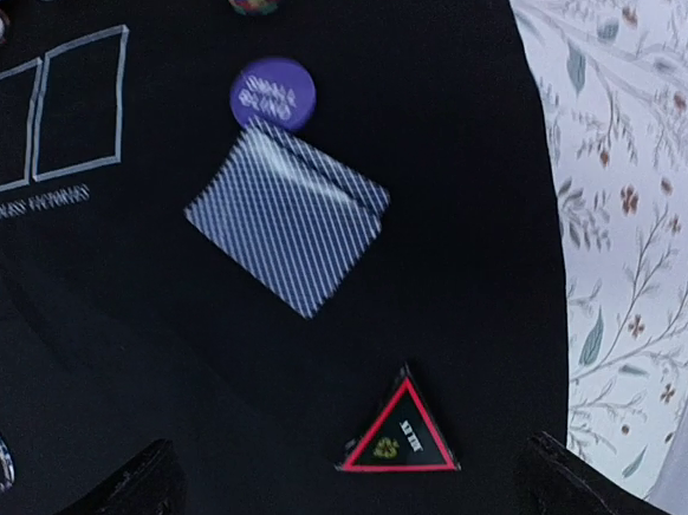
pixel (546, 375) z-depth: 202 mm.
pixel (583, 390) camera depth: 202 mm.
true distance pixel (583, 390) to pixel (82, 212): 318 mm.
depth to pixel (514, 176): 206 mm.
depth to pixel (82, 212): 206 mm.
